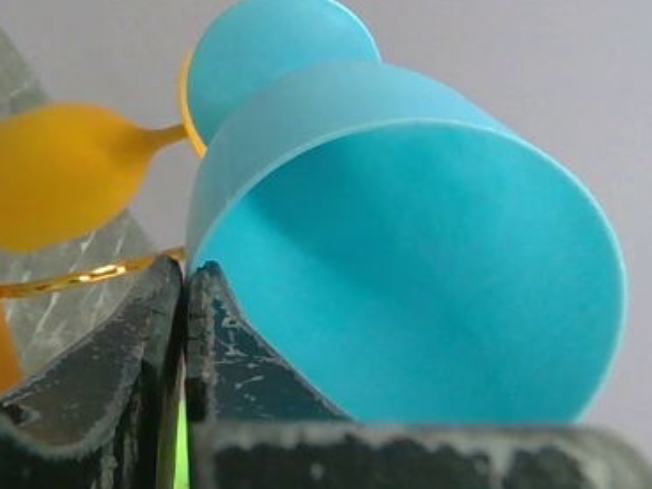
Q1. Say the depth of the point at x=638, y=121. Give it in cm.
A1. 70.0 cm.

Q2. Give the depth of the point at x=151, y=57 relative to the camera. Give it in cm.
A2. 72.4 cm.

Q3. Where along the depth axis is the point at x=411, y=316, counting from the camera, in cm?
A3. 18.9 cm.

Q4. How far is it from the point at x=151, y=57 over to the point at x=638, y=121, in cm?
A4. 44.8 cm.

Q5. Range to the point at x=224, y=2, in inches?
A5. 26.5 in.

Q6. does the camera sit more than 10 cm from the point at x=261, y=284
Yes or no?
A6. Yes.

